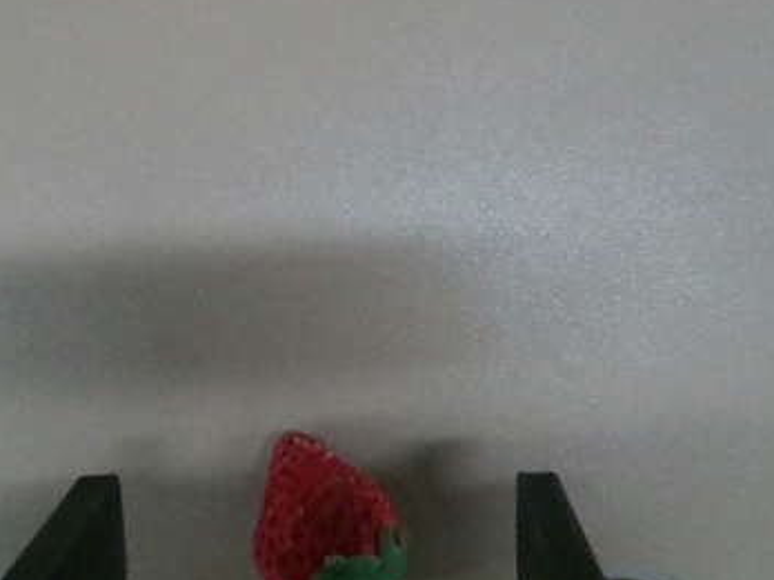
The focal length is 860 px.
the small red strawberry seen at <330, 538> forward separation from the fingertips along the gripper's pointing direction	0.6 centimeters
